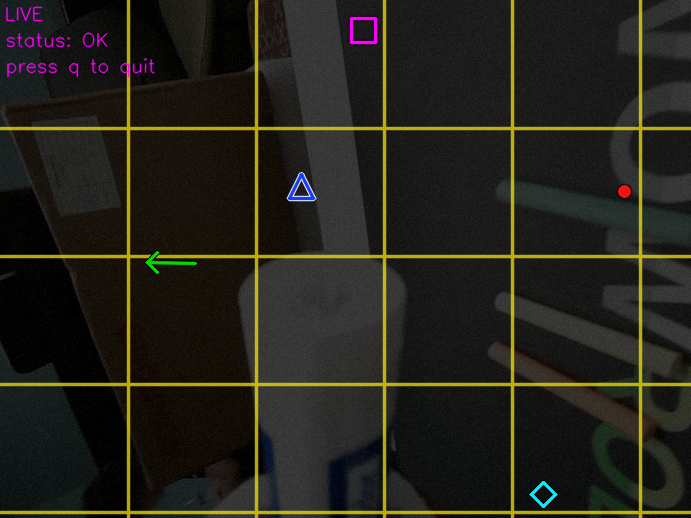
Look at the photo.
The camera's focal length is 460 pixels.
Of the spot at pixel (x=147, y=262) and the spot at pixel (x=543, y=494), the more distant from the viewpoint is the spot at pixel (x=147, y=262).
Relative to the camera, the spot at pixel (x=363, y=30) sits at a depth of 27.7 cm.
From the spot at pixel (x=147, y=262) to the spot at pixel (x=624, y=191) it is 38.5 cm.
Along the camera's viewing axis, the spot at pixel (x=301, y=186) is 46.8 cm out.
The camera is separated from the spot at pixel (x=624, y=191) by 16.9 cm.
